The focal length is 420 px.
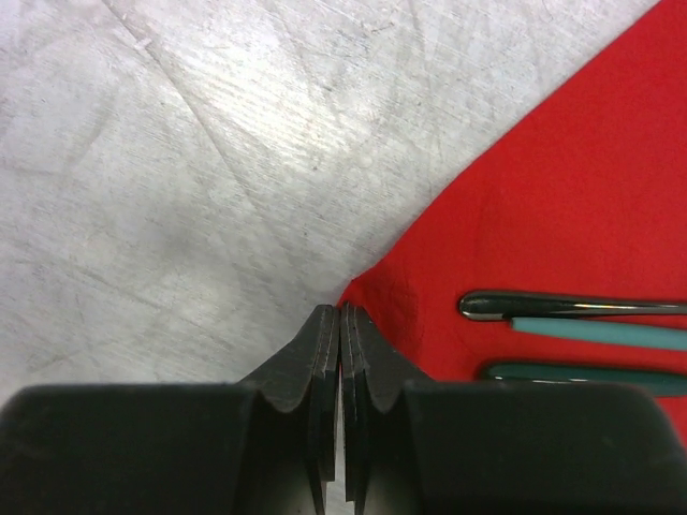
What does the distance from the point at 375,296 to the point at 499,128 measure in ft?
0.24

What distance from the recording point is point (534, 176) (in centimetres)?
14.9

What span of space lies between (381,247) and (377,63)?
6.2cm

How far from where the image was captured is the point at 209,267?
0.15 m

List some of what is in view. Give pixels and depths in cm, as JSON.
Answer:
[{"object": "utensils", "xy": [574, 306], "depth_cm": 15.4}]

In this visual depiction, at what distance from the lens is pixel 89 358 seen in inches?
5.84

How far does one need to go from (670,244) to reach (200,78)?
0.18m

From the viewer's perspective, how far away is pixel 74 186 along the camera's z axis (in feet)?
0.46

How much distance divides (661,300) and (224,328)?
0.16m

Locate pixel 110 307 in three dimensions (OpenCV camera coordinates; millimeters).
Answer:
(-81, 18, 146)

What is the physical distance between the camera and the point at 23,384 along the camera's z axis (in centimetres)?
14.8

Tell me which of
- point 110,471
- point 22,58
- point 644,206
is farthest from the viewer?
point 644,206

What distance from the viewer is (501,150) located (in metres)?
0.15

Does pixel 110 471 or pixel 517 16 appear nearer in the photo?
pixel 110 471

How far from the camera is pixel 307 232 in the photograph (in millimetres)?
147

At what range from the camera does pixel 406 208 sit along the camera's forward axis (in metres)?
0.15

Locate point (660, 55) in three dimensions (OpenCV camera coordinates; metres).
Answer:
(0.111, -0.070, 0.146)
